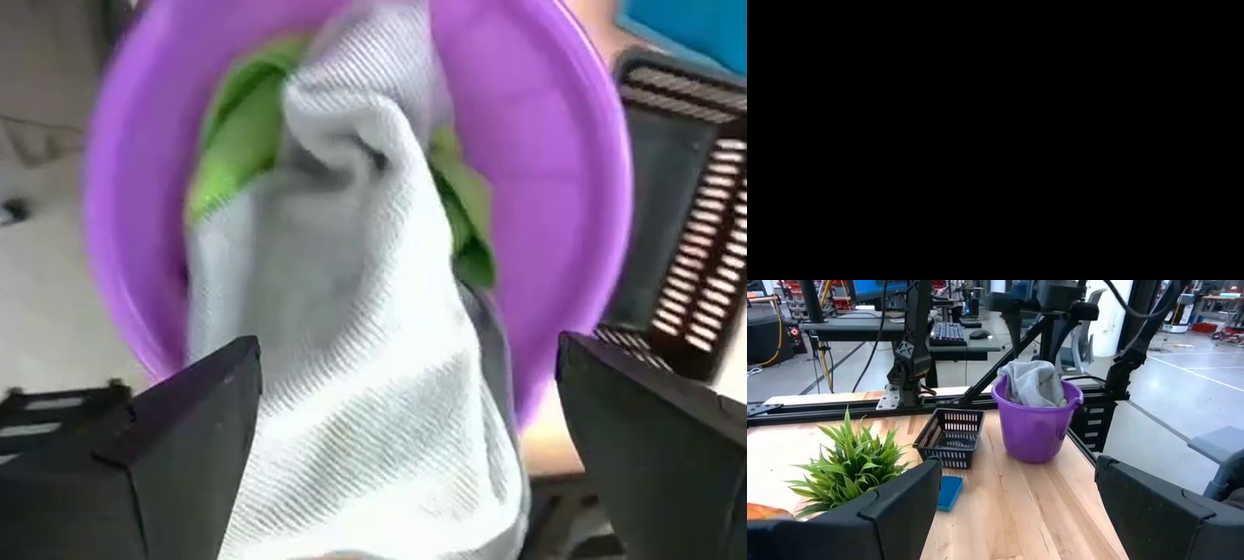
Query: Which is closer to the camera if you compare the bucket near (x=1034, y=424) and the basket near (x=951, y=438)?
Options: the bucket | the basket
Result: the bucket
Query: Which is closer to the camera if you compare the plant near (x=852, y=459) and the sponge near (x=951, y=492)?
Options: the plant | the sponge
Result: the plant
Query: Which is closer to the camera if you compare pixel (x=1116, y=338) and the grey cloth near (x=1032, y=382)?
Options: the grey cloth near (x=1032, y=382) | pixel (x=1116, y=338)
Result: the grey cloth near (x=1032, y=382)
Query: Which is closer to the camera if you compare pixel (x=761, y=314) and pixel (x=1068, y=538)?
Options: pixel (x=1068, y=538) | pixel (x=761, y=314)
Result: pixel (x=1068, y=538)
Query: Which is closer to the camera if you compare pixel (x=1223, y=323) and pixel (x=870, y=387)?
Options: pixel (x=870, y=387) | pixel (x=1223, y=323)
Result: pixel (x=870, y=387)
